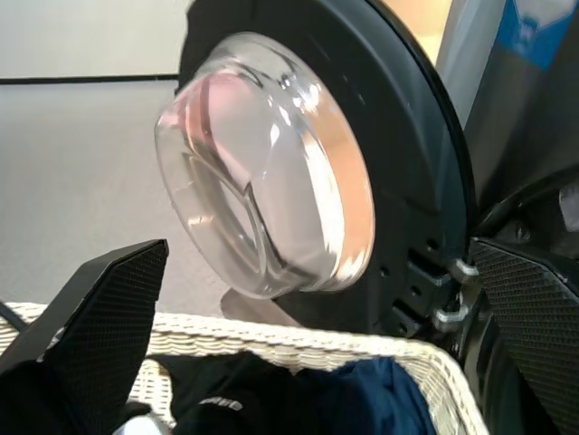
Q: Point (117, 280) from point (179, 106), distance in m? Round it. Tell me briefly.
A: Looks like 0.33 meters.
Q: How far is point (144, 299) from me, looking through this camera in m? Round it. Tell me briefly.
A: Close to 0.09 meters.
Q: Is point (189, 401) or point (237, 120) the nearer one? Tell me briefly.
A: Point (189, 401) is closest.
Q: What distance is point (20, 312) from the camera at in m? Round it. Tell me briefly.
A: Somewhere near 0.29 meters.
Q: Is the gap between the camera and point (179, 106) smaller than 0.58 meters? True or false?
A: True
